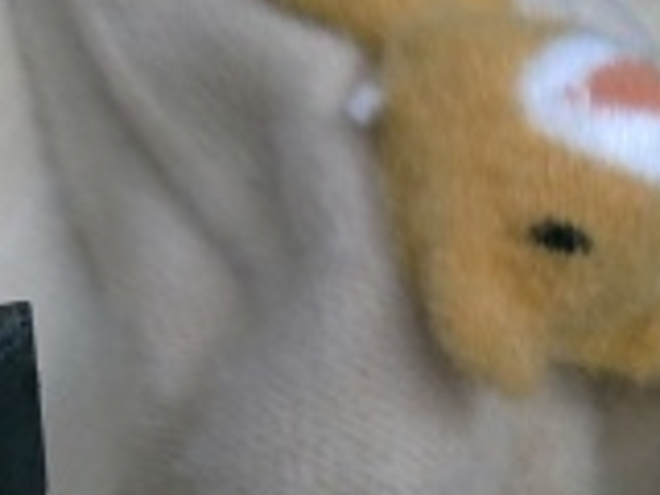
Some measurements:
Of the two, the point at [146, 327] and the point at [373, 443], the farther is the point at [146, 327].
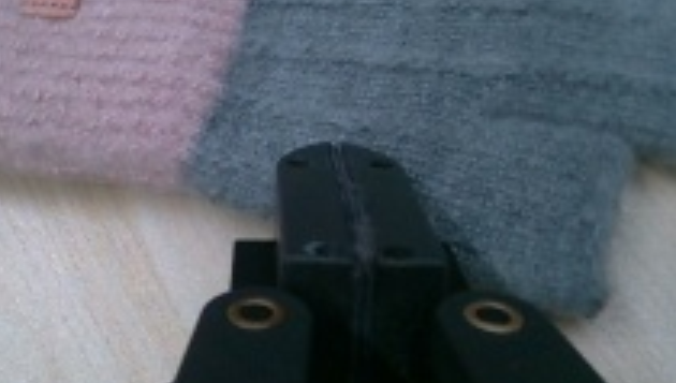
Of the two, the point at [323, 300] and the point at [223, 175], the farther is the point at [223, 175].
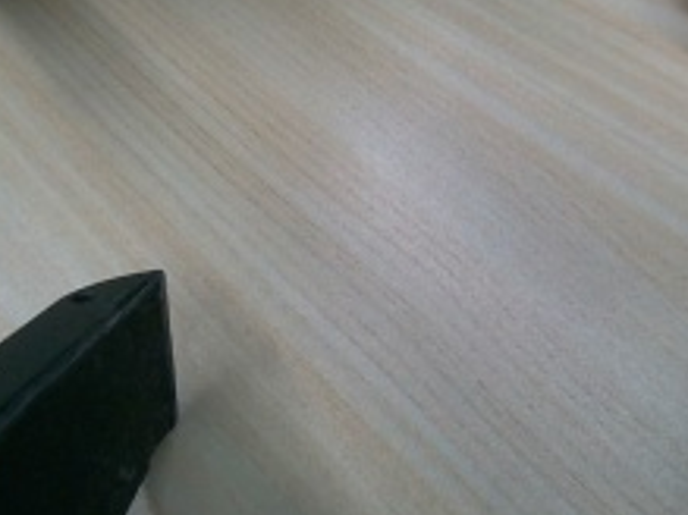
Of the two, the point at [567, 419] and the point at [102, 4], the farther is the point at [102, 4].
